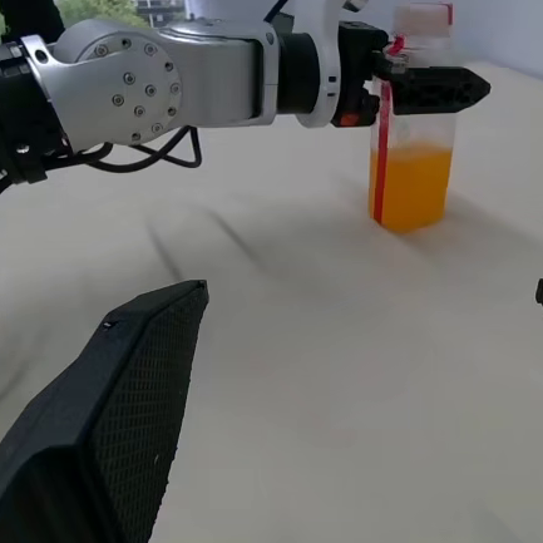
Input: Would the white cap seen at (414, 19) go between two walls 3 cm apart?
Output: yes
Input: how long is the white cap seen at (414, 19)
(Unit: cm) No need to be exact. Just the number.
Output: 3
